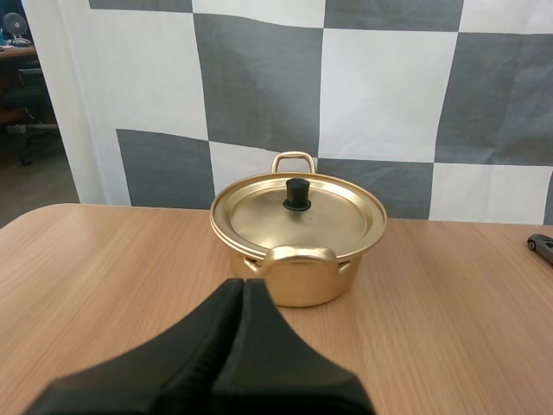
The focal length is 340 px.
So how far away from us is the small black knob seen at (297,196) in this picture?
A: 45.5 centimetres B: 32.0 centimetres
B
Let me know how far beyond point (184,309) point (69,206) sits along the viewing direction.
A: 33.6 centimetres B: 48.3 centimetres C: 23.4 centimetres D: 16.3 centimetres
D
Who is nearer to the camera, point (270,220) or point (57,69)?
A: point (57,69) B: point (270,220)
B
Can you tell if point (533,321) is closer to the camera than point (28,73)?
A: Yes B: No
A
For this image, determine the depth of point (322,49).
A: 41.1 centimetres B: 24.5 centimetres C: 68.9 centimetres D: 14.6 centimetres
A
